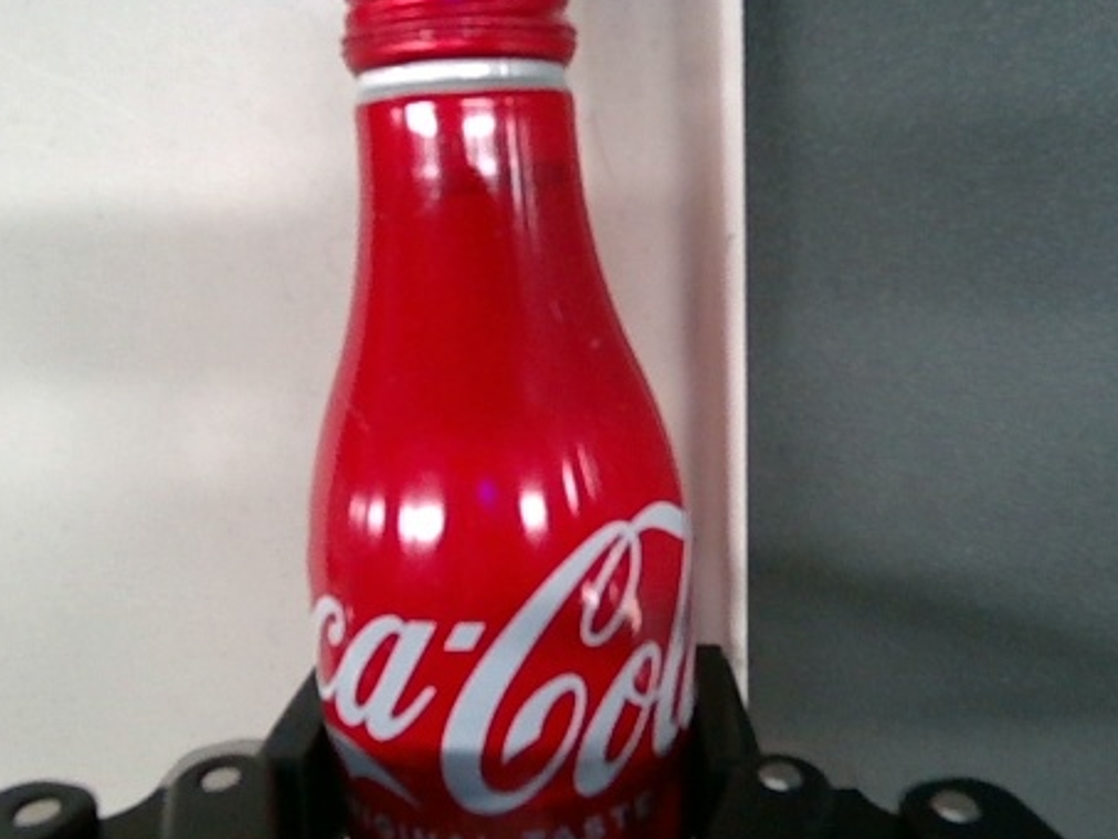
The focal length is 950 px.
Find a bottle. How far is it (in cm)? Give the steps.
Pixel: (487, 512)
Edge pixels: (324, 435), (662, 423)
Span in the image = sqrt((662 - 324)**2 + (435 - 423)**2) = 338 px
True span ~ 4.3 cm
Depth = focal length * true span / span in the image = 950 * 4.3 / 338 = 12.1 cm
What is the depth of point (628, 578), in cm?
11.7
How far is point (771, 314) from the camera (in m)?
0.17
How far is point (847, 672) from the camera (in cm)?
17.9
